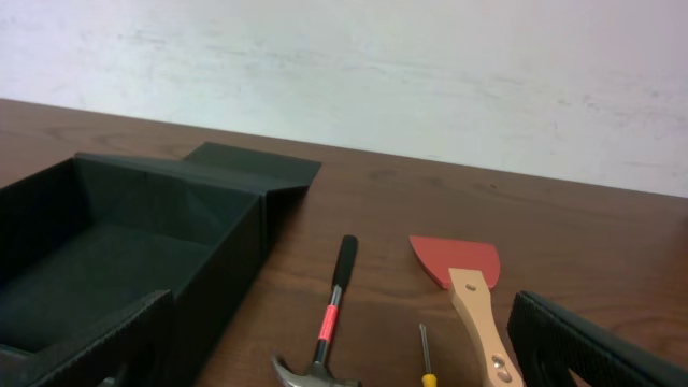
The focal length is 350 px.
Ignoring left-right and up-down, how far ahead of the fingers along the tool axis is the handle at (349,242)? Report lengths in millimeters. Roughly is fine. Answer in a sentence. The approach-axis offset between the TCP and the handle at (349,242) is 258 mm.
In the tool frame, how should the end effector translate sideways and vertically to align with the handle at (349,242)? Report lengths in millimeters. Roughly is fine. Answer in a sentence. Aligning the claw with the handle at (349,242) in the gripper's frame takes 8 mm to the right and 141 mm down.
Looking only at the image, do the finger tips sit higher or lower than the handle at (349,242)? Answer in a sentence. The finger tips are lower in the image.
